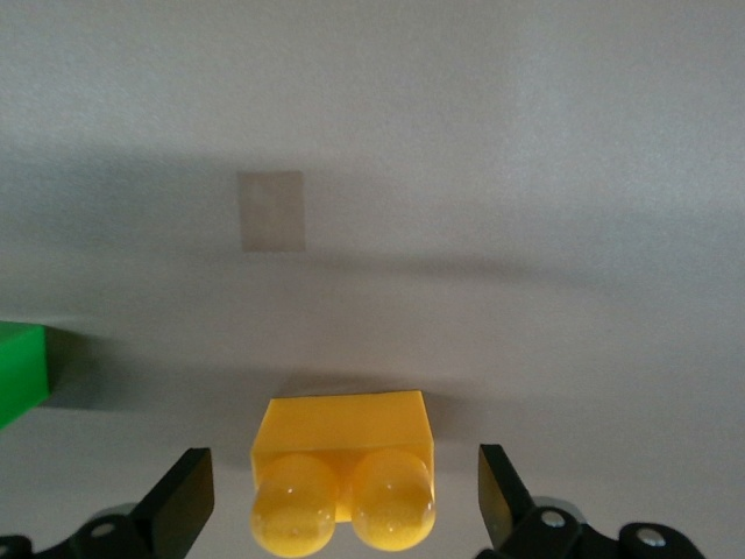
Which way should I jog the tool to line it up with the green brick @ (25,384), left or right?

left

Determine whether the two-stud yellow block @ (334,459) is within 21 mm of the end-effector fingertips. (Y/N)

Y

